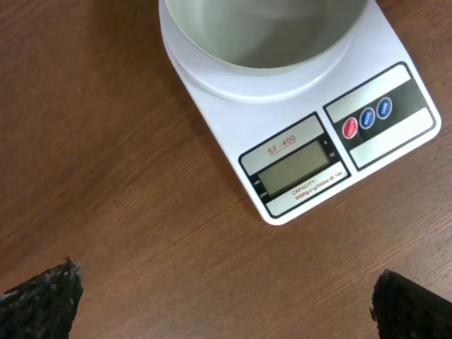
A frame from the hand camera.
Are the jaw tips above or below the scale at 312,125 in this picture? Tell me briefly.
In the picture, the jaw tips are below the scale at 312,125.
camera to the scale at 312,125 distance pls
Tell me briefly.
It's roughly 23.2 centimeters from the lens.
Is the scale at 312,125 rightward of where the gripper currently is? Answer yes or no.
Yes.
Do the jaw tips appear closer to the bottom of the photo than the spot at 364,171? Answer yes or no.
Yes.
